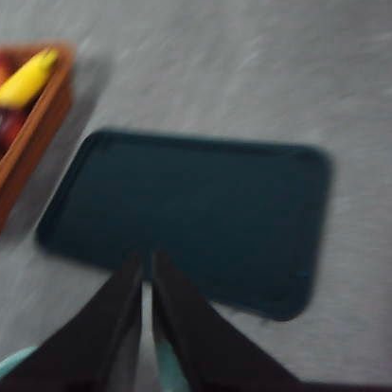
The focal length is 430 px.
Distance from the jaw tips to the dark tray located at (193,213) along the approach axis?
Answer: 24.9 centimetres.
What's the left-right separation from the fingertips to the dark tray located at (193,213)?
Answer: Right 4.5 centimetres.
